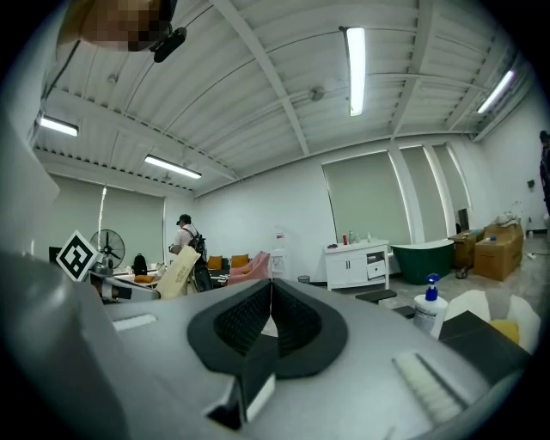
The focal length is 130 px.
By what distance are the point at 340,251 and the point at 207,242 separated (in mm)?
3424

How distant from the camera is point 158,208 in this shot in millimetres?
3048

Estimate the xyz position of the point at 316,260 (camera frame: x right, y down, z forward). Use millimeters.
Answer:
(848, 825, 2323)

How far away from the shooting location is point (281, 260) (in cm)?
226.6

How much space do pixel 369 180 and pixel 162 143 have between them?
12.211ft

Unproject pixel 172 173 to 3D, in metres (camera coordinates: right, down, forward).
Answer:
(-2.446, -1.087, 2.656)

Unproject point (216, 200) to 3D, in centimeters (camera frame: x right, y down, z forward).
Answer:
(-158.2, -48.1, 357.7)

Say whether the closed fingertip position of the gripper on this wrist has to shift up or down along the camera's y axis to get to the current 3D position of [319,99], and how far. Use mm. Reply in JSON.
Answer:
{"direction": "up", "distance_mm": 1348}

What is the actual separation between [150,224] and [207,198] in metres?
1.821

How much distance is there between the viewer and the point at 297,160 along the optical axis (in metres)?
2.722

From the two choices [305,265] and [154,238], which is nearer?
[305,265]

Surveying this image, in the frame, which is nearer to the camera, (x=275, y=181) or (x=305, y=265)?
(x=305, y=265)

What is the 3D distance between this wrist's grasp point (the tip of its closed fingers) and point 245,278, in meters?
1.806

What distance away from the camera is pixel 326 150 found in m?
2.294

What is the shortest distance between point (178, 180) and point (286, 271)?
355.9cm

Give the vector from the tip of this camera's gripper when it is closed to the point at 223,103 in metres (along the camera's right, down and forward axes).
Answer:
(-0.611, -1.522, 1.199)

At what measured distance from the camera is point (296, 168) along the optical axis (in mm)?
2705

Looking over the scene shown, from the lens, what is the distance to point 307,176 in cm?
259.5

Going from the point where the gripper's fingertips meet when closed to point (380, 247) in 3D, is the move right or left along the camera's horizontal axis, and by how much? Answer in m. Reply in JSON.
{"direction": "right", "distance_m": 1.576}

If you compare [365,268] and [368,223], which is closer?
[365,268]

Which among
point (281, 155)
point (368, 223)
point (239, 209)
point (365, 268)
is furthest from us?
point (239, 209)

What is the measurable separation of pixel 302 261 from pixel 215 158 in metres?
2.745

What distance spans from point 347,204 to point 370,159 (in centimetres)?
109.9

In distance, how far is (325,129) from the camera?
1.953 metres

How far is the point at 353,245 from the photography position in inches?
73.94

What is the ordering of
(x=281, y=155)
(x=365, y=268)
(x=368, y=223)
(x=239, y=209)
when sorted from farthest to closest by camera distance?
(x=239, y=209) > (x=281, y=155) > (x=368, y=223) > (x=365, y=268)

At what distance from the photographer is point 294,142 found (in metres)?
2.285
